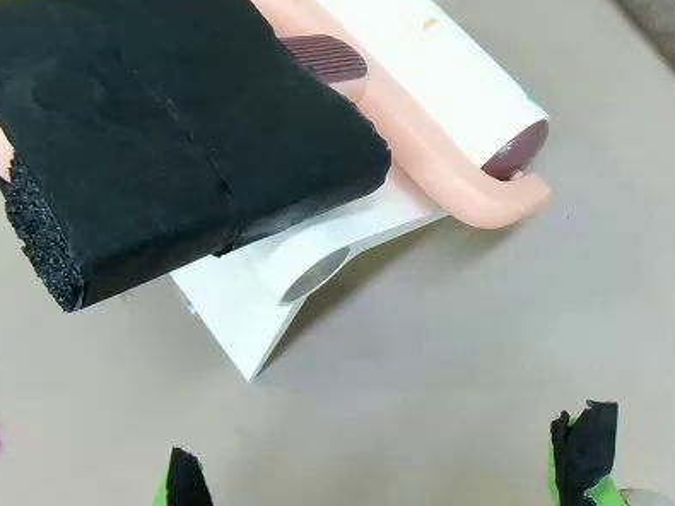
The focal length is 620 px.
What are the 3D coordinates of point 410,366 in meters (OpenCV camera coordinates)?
(0.028, 0.044, 0.234)

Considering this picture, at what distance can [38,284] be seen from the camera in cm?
26.8

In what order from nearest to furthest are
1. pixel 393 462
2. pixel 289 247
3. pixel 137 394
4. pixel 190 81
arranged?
pixel 190 81
pixel 289 247
pixel 393 462
pixel 137 394

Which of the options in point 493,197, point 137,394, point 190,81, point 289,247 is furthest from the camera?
point 137,394

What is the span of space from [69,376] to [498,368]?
0.611ft

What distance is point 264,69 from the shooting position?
14.7cm

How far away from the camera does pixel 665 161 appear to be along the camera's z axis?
0.230m

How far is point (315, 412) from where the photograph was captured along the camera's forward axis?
23.7 cm

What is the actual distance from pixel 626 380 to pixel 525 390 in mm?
41

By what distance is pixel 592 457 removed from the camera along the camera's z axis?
110mm

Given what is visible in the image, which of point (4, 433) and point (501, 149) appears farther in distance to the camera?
point (4, 433)

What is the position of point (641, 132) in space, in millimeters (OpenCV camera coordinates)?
(126, -52, 234)

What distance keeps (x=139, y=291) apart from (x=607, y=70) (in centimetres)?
22.3

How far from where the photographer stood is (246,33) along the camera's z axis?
0.152 m

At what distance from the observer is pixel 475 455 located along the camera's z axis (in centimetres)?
22.4

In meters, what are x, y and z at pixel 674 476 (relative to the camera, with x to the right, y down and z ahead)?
(0.133, 0.088, 0.209)

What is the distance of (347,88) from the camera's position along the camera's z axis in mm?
170

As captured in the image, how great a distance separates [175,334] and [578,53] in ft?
0.688

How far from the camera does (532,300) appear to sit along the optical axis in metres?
0.230

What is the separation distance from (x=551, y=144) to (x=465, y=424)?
118mm

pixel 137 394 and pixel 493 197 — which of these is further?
pixel 137 394

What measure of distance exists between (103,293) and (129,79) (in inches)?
1.88
